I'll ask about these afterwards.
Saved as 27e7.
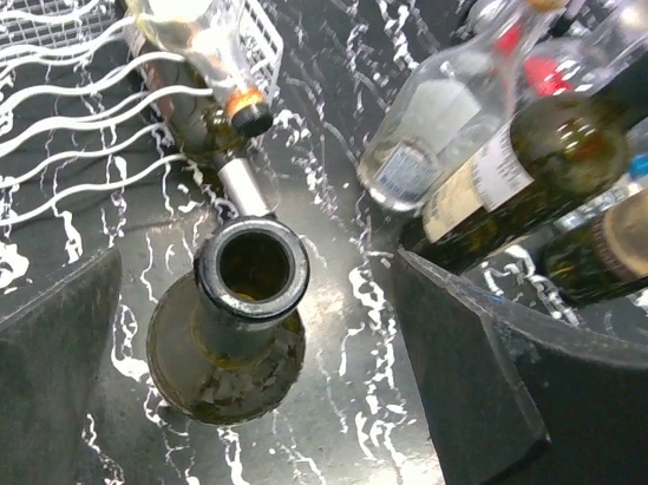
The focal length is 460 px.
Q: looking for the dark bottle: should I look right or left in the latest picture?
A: right
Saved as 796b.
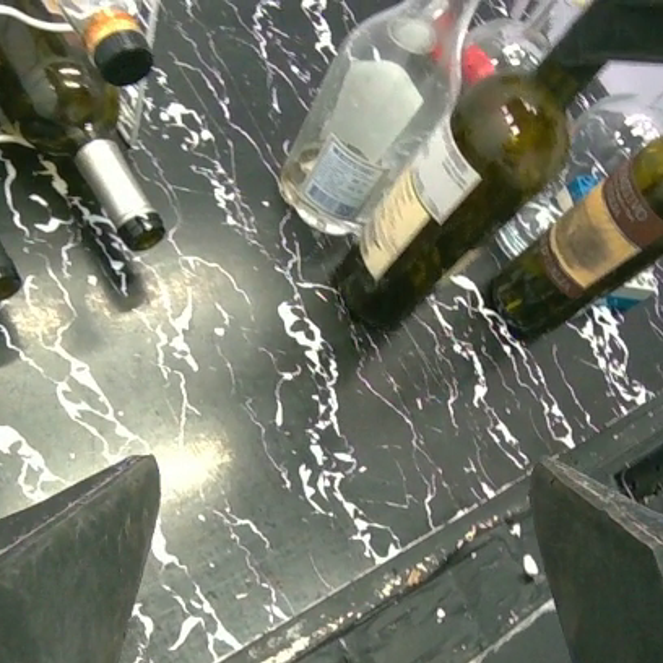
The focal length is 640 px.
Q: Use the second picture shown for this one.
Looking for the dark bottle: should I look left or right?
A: left
